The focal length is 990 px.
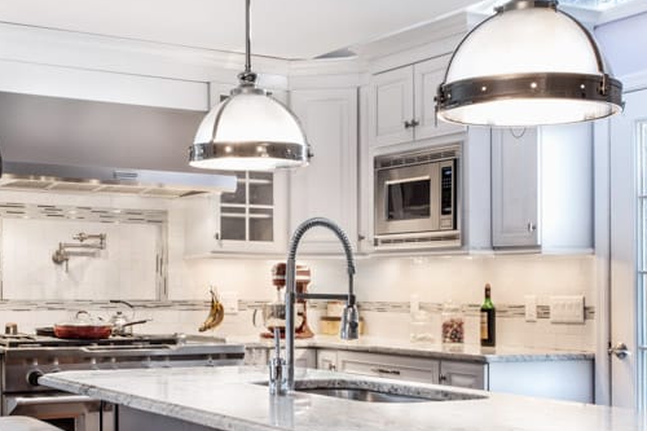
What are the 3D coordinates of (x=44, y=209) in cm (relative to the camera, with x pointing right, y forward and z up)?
(-150, 526, 4)

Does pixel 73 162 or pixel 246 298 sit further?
pixel 246 298

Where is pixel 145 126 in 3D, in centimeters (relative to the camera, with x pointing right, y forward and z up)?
(-95, 526, 48)

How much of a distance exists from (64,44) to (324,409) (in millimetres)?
3402

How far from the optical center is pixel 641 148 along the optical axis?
15.2ft

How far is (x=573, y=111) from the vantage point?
8.06 ft

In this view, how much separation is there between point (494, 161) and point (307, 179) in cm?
124

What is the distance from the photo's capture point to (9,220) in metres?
5.16

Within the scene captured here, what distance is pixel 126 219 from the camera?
554 centimetres

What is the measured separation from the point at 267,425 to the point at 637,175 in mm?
3053

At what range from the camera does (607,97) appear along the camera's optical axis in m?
2.09

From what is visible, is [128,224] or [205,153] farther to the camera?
[128,224]

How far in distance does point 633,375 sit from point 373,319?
185 centimetres

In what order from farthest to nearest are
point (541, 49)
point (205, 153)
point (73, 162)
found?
point (73, 162) > point (205, 153) > point (541, 49)

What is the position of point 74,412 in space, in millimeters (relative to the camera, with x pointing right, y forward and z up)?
(-1177, 4563, -929)

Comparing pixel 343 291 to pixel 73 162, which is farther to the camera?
pixel 343 291

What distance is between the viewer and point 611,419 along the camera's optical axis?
2.21 metres

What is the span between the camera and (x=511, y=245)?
4.79 m

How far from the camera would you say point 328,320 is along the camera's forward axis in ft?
19.4

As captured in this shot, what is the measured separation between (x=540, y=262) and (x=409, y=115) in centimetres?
103

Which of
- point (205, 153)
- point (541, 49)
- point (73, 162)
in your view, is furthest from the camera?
point (73, 162)

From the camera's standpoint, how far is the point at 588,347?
4735mm

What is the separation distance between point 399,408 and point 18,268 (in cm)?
336
